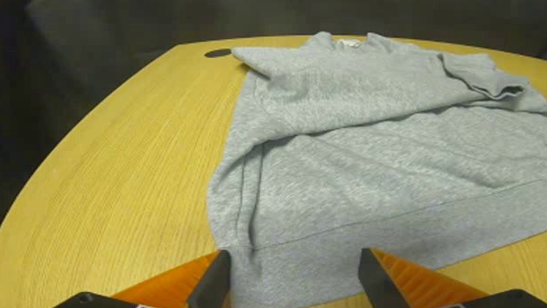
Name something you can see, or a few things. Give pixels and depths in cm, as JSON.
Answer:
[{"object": "counter", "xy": [105, 186], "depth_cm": 23.1}, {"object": "garment", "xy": [387, 151], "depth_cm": 22.7}]

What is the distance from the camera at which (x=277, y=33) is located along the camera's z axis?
67.8 cm

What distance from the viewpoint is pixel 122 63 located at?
0.665m

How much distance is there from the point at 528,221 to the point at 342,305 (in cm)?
16.5

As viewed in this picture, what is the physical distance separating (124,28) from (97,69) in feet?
0.500

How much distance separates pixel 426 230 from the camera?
0.163 meters

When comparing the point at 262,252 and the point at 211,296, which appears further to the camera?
the point at 262,252

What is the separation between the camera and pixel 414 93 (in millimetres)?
280

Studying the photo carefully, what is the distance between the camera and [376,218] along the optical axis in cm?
17.5

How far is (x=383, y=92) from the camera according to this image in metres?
0.292

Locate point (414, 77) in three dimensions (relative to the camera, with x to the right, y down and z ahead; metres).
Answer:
(0.182, -0.116, 0.323)

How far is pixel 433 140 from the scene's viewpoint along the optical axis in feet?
0.778

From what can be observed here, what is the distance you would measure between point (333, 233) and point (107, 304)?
139mm

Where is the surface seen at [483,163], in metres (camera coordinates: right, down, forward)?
(0.177, 0.009, 0.192)

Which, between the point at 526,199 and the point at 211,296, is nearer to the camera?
the point at 211,296

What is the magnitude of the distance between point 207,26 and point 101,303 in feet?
2.351

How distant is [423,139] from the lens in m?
0.240

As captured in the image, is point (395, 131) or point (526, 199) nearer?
point (526, 199)
